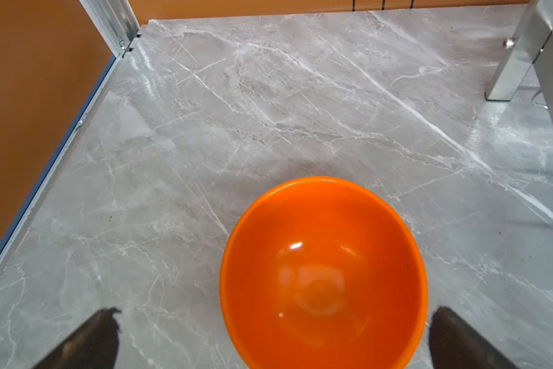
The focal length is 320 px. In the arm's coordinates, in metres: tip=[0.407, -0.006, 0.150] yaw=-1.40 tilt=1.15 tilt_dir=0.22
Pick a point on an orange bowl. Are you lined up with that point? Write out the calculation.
Orange bowl: at (323, 294)
Spot straight below the gripper: (295, 366)
Gap right in the image: about 0.017 m
Gap up in the image: about 0.037 m
Image right, in the arm's axes = (cos(yaw), sin(yaw)) = (cos(-1.40), sin(-1.40)) = (0.170, -0.985)
Image up, in the arm's axes = (-sin(yaw), cos(yaw)) = (0.985, 0.170)
Move = gap right * image right + gap up * image up = 0.017 * (0.170, -0.985) + 0.037 * (0.985, 0.170) = (0.039, -0.010) m
Goal = tip + move = (0.407, -0.006) + (0.039, -0.010) = (0.446, -0.016) m
Length of the move = sqrt(0.039^2 + (-0.010)^2) = 0.040 m
Lined up (within 0.02 m)? 0.040 >= 0.02, so no
